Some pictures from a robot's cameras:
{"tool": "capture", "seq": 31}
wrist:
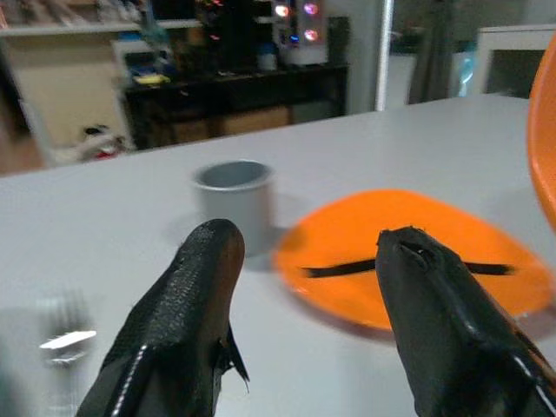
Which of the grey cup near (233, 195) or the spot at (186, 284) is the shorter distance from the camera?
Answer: The spot at (186, 284)
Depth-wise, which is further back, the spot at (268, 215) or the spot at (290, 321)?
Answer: The spot at (268, 215)
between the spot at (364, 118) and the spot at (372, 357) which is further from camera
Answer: The spot at (364, 118)
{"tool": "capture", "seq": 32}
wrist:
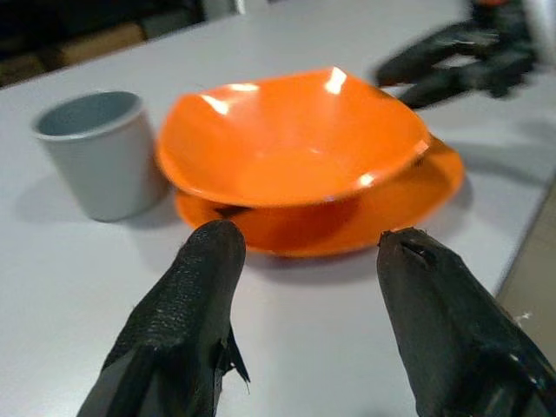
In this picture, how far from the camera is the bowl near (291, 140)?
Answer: Roughly 32.7 centimetres
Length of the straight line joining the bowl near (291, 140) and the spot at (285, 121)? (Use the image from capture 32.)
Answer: Roughly 1.9 centimetres
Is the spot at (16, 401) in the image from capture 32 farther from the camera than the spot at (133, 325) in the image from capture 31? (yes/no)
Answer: Yes
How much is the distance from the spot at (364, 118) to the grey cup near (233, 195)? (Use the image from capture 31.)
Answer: Roughly 65.9 centimetres
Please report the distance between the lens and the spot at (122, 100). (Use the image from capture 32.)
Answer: Roughly 28.7 centimetres
